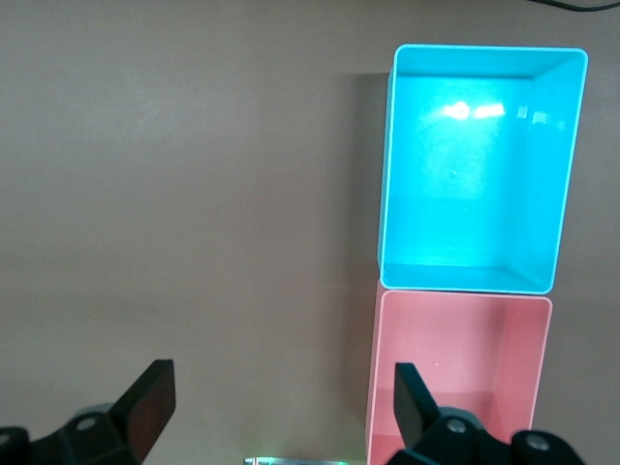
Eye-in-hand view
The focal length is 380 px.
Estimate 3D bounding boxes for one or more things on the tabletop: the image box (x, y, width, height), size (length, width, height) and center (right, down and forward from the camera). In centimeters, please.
blue plastic bin: [378, 45, 209, 249], [32.4, 24.6, 9.1], [22.4, -8.3, 54.2] cm

